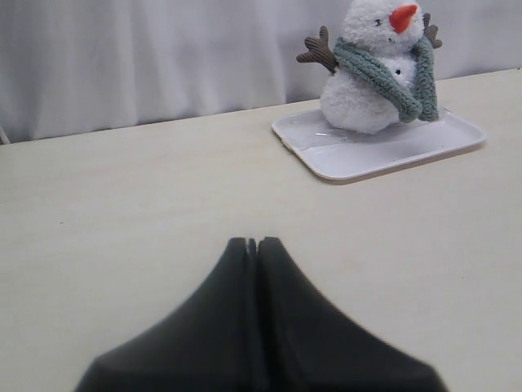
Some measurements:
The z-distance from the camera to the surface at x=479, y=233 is 40.2 cm.
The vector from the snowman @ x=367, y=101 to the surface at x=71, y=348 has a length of 42.5 cm.
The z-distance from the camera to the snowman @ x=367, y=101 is 52.6 cm.
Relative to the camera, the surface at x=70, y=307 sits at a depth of 35.3 cm.
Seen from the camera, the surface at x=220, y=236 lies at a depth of 42.0 cm.
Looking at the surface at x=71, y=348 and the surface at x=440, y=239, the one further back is the surface at x=440, y=239.
